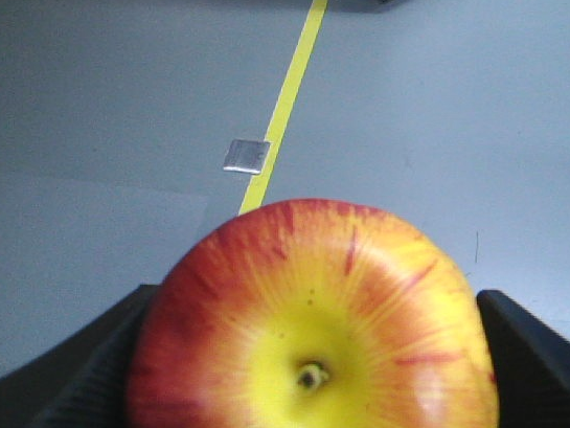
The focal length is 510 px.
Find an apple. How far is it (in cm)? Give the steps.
Position in the image: (314, 335)
Edges: (141, 331), (482, 331)
Apparent size = 482 - 141 = 341 px
Physical size ~ 6.5 cm
Distance from the camera = focal length * physical size / apparent size = 510 * 6.5 / 341 = 9.7 cm
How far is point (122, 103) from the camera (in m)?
1.659
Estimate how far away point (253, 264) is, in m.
0.097
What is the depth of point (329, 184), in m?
1.380
